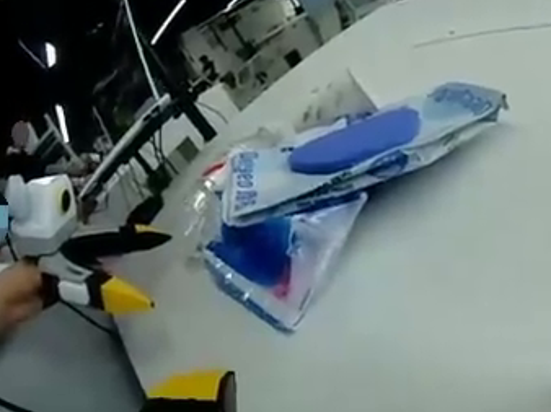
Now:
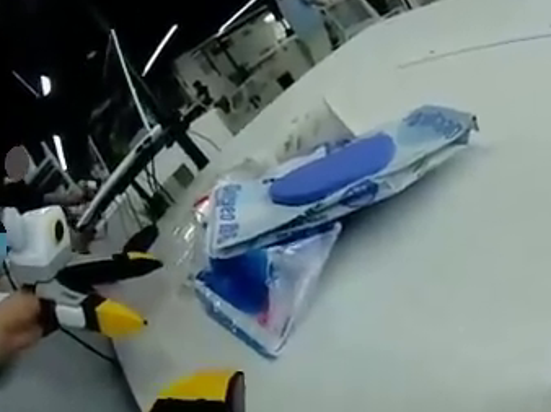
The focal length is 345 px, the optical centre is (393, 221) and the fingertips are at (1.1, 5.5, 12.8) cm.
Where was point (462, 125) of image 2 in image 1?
[492, 102]
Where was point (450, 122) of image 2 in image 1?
[479, 100]
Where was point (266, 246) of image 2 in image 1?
[289, 214]
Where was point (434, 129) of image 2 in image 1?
[462, 105]
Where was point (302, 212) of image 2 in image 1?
[327, 180]
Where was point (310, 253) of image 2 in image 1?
[334, 222]
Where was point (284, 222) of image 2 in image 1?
[308, 190]
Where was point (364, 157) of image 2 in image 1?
[388, 129]
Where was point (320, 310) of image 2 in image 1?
[341, 282]
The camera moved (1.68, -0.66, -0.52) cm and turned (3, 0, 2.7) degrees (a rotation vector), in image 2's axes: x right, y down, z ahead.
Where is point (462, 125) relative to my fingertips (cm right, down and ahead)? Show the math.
Same point in image 1: (492, 102)
Lens distortion: too large to triangulate
Depth ≈ 24.7 cm
Right of the camera ≈ 5.1 cm
Down from the camera ≈ -7.2 cm
From the fingertips = (right, down, depth) - fingertips = (5.1, -7.2, 24.7) - (1.1, 5.5, 12.8) = (4.0, -12.7, 11.9) cm
Between the fingers? no
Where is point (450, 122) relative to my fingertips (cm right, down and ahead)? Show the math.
Same point in image 1: (479, 100)
Lens distortion: too large to triangulate
Depth ≈ 25.7 cm
Right of the camera ≈ 4.4 cm
Down from the camera ≈ -7.7 cm
From the fingertips = (right, down, depth) - fingertips = (4.4, -7.7, 25.7) - (1.1, 5.5, 12.8) = (3.3, -13.2, 12.9) cm
Between the fingers? no
